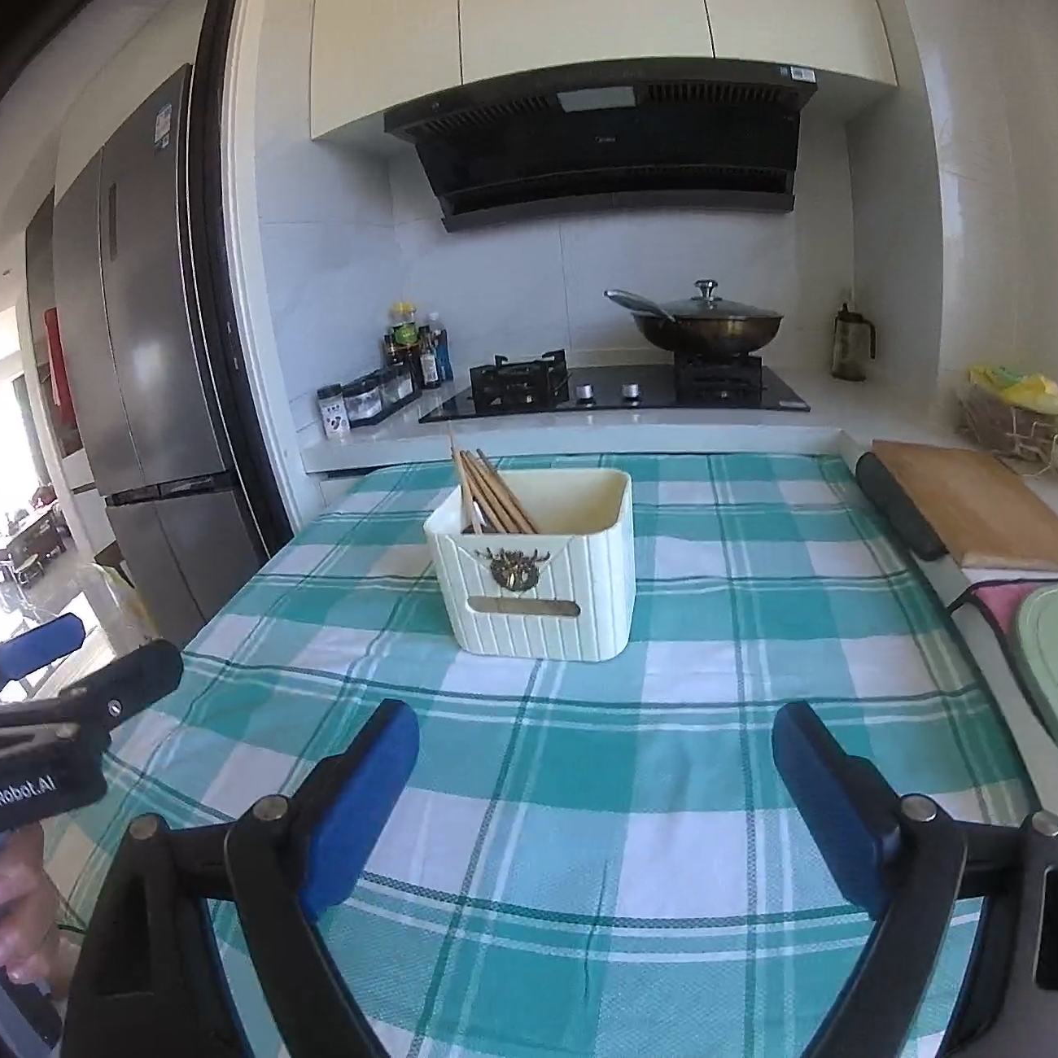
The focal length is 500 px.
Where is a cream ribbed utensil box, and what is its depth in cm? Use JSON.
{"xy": [553, 592], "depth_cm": 38.5}
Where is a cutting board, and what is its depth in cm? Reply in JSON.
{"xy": [983, 512], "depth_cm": 42.8}
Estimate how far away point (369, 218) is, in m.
0.983
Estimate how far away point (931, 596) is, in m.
0.424
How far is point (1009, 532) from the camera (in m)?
0.391
